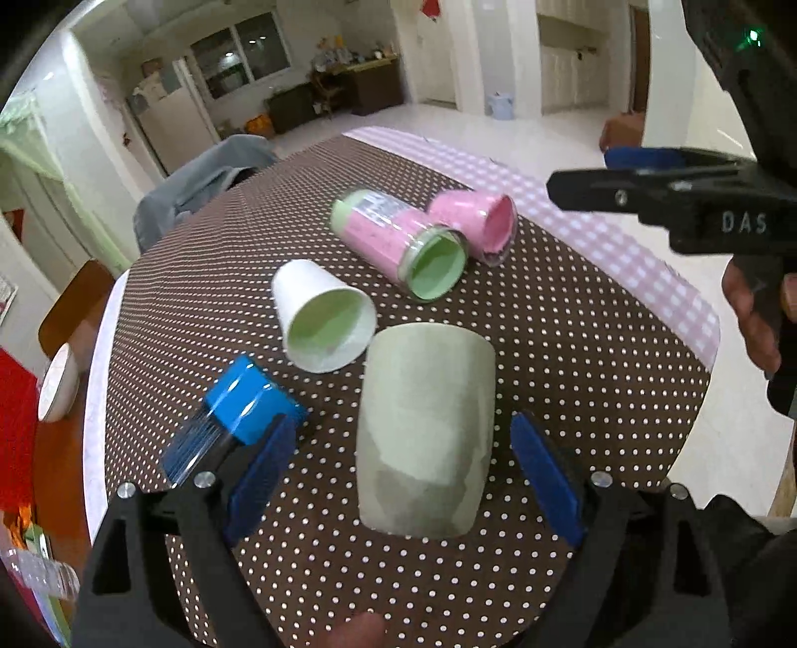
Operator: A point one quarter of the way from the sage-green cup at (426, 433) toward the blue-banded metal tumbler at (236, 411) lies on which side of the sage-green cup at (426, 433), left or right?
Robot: left
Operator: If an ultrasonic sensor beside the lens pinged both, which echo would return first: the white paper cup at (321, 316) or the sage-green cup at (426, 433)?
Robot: the sage-green cup
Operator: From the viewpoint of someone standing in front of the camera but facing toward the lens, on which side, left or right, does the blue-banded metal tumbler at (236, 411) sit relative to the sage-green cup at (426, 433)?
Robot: right
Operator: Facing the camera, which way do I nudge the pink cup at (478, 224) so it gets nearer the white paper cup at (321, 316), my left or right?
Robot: right
